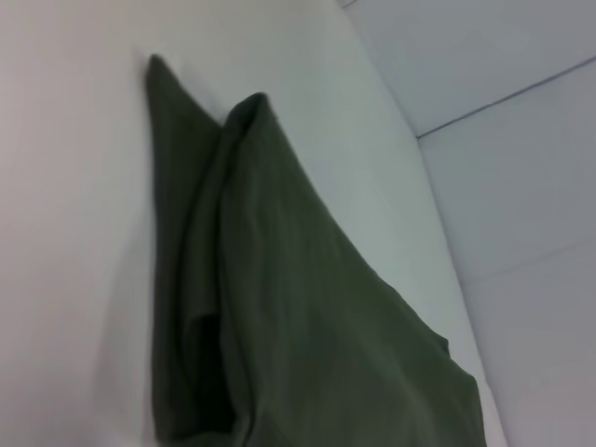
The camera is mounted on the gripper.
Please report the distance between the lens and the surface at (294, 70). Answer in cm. Roughly 58.3 cm
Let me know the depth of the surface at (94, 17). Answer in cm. Roughly 28.0 cm
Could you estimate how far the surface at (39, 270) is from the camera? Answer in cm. Roughly 18.8 cm
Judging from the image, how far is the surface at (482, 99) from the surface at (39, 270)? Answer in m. Roughly 1.210 m
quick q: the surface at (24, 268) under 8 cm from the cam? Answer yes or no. No
